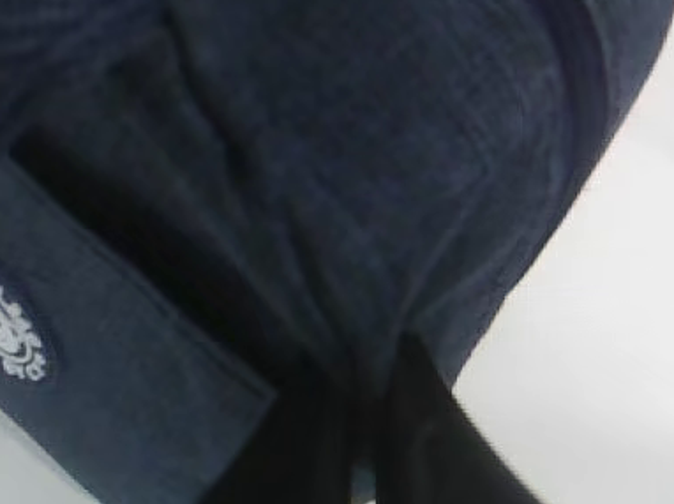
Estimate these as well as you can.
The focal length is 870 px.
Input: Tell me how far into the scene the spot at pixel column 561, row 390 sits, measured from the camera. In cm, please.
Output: 25.7 centimetres or so.
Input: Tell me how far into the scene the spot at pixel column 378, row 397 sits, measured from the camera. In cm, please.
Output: 10.3 centimetres or so.
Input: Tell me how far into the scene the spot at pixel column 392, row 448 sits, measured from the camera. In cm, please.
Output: 9.2 centimetres or so.
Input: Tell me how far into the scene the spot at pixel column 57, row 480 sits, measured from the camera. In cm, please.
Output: 22.1 centimetres or so.
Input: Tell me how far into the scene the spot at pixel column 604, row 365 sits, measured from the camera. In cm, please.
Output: 26.3 centimetres or so.
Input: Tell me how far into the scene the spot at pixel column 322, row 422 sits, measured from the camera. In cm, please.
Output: 9.4 centimetres or so.
